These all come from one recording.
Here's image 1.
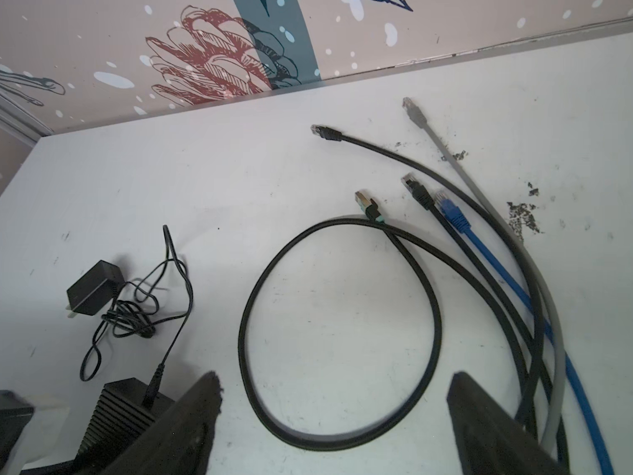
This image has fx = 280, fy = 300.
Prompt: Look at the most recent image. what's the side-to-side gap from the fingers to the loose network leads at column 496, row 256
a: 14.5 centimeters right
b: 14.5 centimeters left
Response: a

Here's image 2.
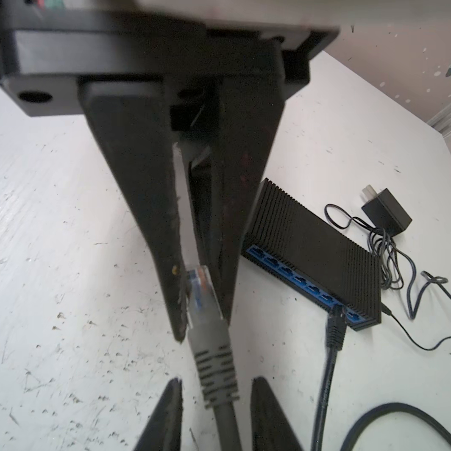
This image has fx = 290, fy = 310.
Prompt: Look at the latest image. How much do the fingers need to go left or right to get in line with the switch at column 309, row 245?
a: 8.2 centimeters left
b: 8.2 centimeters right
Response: b

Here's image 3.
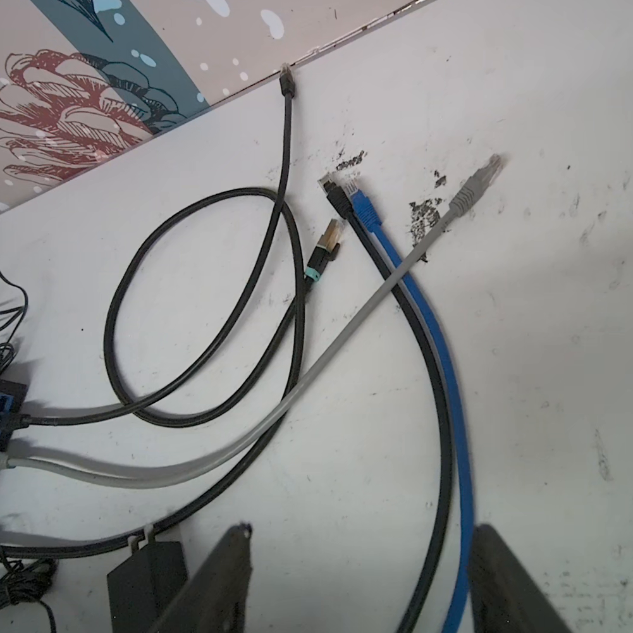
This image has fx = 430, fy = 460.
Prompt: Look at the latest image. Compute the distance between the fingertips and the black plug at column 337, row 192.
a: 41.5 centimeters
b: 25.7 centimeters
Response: b

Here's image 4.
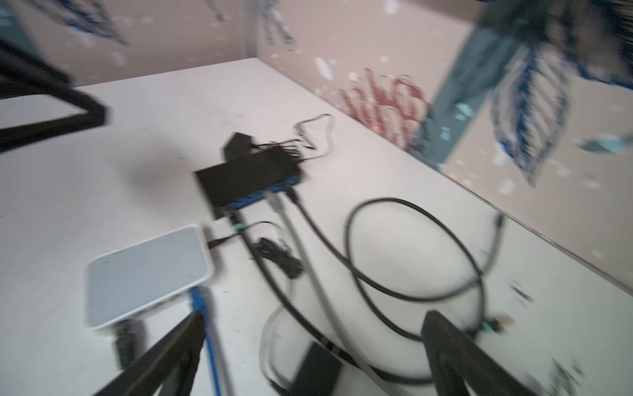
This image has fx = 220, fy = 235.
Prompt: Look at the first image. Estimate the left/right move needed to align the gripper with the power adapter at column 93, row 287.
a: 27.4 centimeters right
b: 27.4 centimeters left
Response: b

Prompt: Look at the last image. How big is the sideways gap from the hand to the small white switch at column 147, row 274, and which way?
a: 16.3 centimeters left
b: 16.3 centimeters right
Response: a

